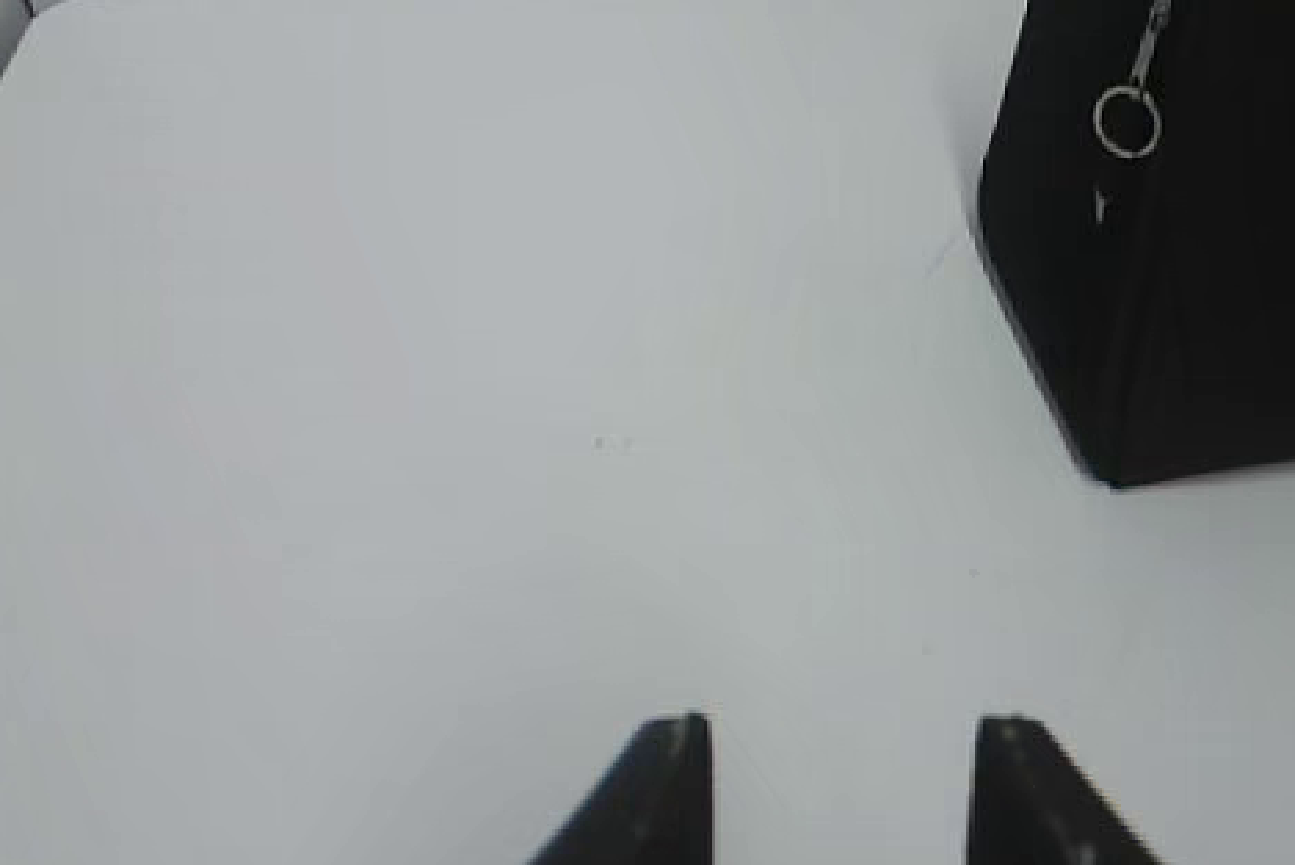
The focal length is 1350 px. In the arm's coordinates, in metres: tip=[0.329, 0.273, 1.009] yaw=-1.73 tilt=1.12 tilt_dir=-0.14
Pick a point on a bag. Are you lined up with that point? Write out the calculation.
Bag: at (1230, 222)
Where the gripper would land, going straight down: below the picture
Gap right in the picture ≈ 0.106 m
Gap up in the picture ≈ 0.243 m
Picture right, in the arm's axes = (cos(yaw), sin(yaw)) = (cos(-1.73), sin(-1.73)) = (-0.159, -0.987)
Picture up, in the arm's axes = (-sin(yaw), cos(yaw)) = (0.987, -0.159)
Move = gap right × picture right + gap up × picture up = 0.106 × (-0.159, -0.987) + 0.243 × (0.987, -0.159) = (0.223, -0.143) m
New position = tip + move = (0.329, 0.273) + (0.223, -0.143) = (0.552, 0.130) m
Distance to move = √(0.223² + (-0.143)²) = 0.265 m
Lined up (within 0.02 m)? 0.265 ≥ 0.02, so no
